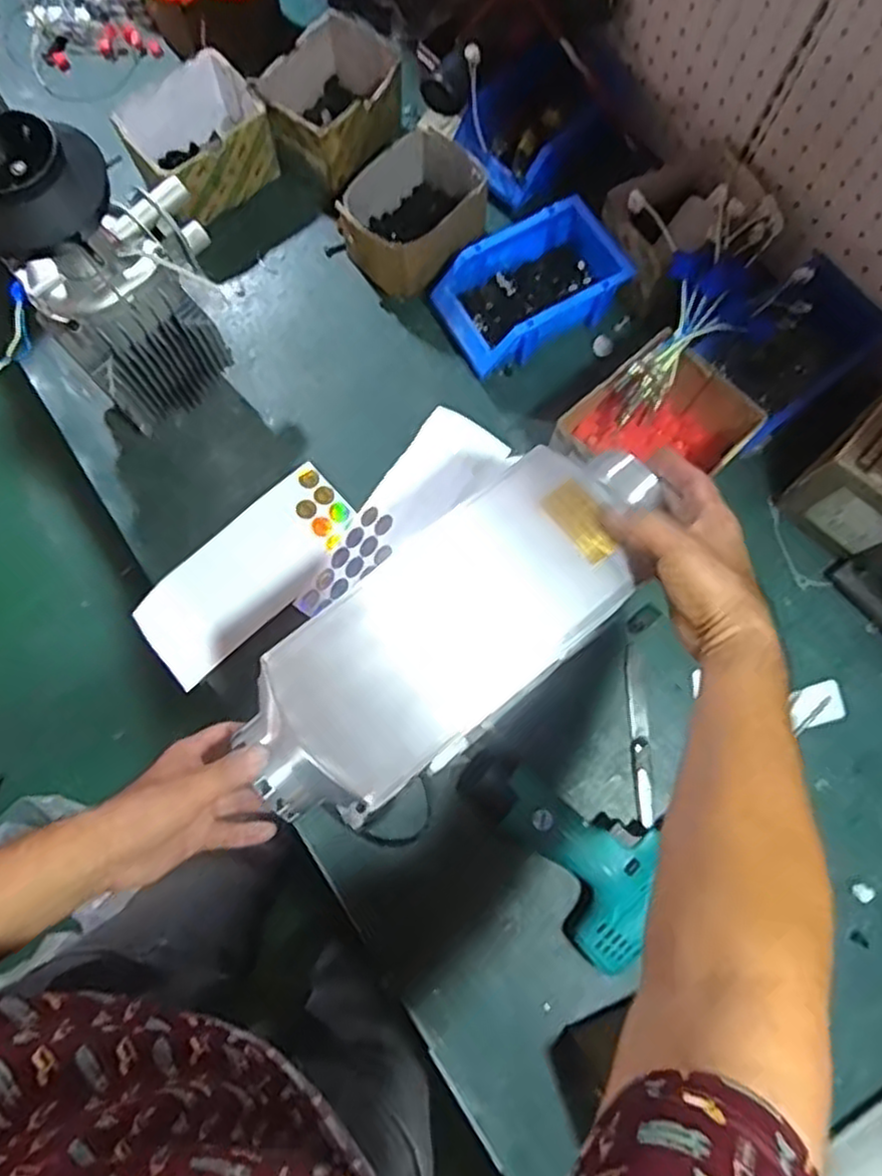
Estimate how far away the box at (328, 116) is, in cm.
85.7
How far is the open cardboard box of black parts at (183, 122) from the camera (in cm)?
86.2
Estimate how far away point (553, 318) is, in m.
0.759
